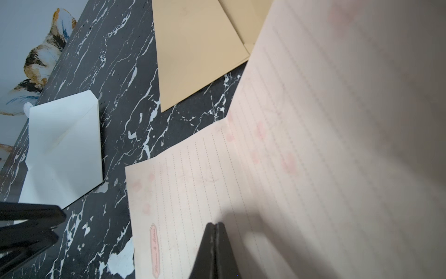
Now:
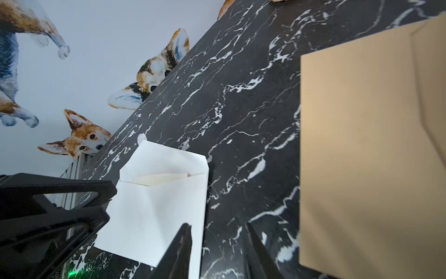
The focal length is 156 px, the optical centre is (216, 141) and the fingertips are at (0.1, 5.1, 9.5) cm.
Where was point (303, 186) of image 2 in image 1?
[160, 63]
